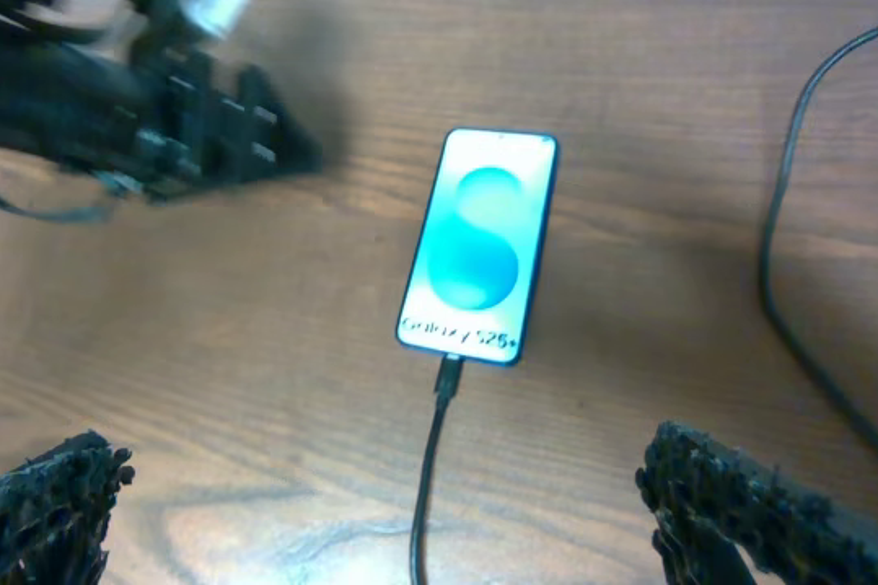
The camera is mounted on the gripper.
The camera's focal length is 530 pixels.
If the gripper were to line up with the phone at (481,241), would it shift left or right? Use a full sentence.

The lateral correction needed for the phone at (481,241) is to the right.

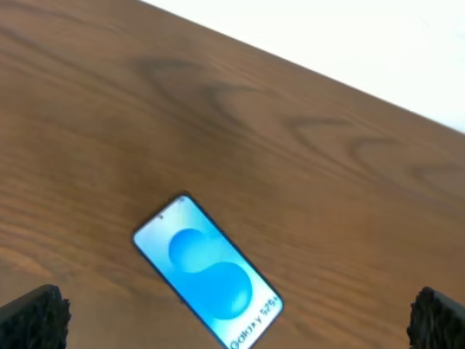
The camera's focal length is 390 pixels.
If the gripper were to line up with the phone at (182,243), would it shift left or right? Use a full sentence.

The lateral correction needed for the phone at (182,243) is to the left.

